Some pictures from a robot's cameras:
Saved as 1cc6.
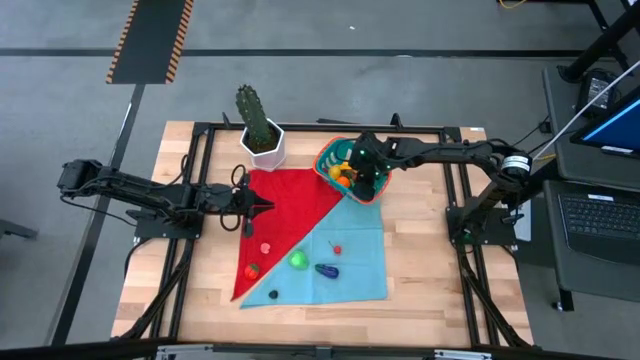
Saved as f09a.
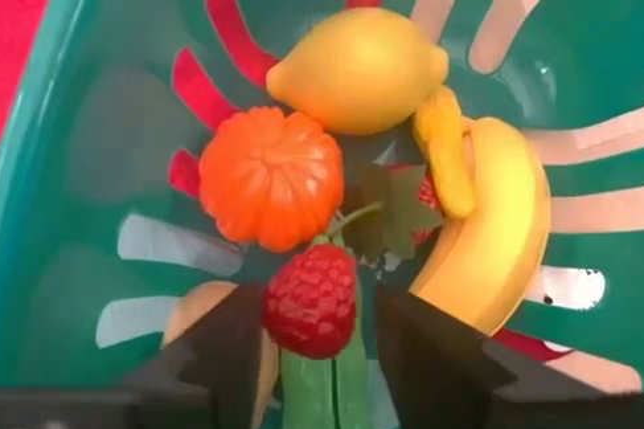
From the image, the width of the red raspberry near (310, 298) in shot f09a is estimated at 2.1 centimeters.
